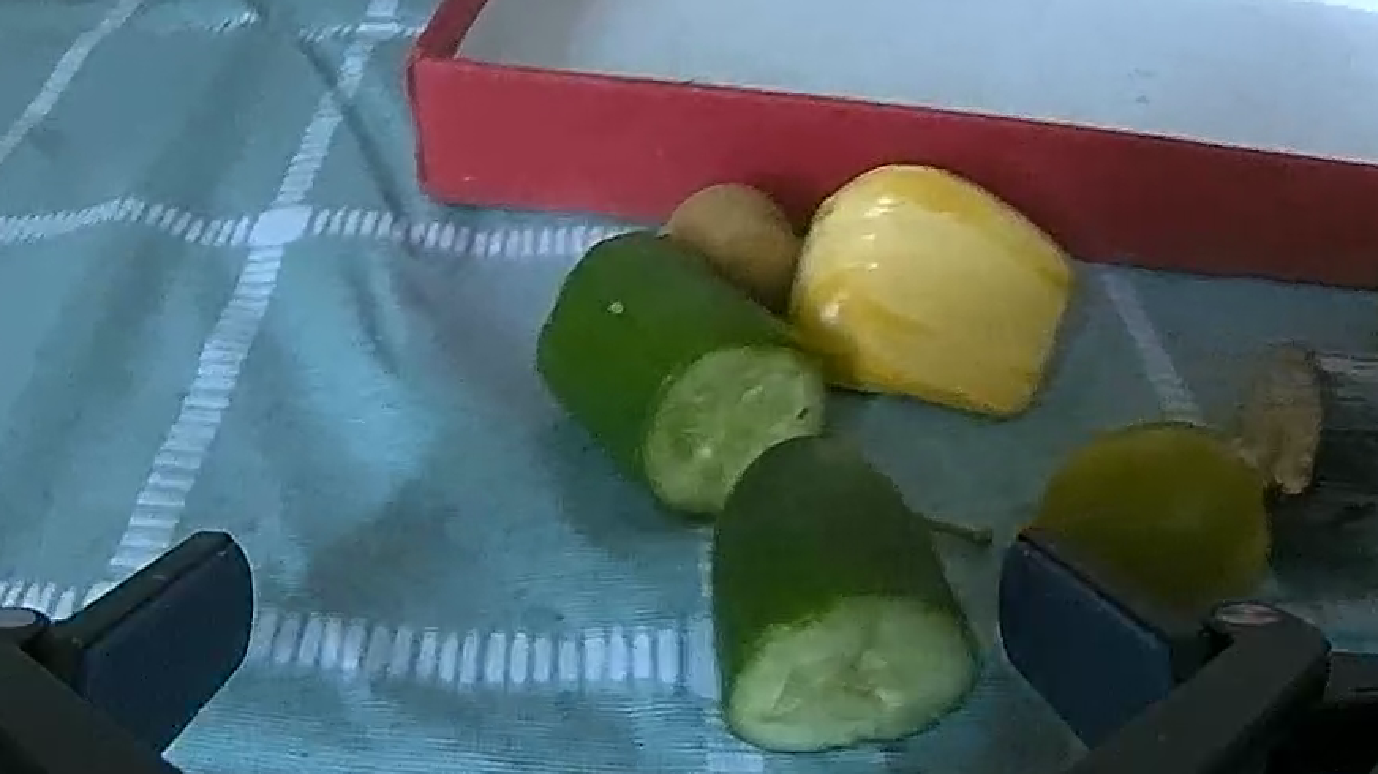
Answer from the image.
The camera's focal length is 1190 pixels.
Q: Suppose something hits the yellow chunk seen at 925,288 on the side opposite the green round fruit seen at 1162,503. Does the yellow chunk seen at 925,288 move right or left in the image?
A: right
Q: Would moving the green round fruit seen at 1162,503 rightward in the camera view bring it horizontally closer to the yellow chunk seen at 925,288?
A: no
